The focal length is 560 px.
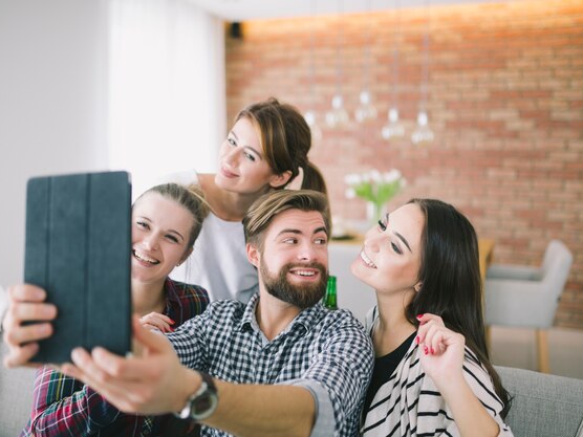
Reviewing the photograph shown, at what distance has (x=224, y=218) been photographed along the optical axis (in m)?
2.16

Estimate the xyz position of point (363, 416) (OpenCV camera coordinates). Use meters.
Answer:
(0.18, 0.50, 1.41)

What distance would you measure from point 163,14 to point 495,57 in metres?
3.05

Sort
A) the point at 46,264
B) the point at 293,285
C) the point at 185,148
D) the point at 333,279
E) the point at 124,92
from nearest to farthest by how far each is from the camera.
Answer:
1. the point at 46,264
2. the point at 293,285
3. the point at 333,279
4. the point at 124,92
5. the point at 185,148

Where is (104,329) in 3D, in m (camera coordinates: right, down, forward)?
(-0.25, 0.15, 0.75)

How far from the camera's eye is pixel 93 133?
415 cm

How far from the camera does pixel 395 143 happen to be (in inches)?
218

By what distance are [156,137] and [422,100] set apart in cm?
254

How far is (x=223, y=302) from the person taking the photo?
61.6 inches

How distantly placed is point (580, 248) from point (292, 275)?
4456mm

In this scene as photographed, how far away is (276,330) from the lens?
4.83 ft

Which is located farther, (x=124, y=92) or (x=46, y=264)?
(x=124, y=92)

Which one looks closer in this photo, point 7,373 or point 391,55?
point 7,373

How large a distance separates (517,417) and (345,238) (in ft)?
9.03

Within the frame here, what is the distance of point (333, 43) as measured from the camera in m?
5.74

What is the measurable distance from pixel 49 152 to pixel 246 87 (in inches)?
110

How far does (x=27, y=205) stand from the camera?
2.70 feet

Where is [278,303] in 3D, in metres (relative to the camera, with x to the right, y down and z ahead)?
(-0.03, 0.22, 1.46)

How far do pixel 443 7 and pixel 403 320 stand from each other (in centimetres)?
456

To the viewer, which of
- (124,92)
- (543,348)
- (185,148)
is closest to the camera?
(543,348)

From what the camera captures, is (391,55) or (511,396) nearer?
(511,396)

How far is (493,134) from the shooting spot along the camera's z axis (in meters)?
5.24

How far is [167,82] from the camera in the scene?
5.02 m
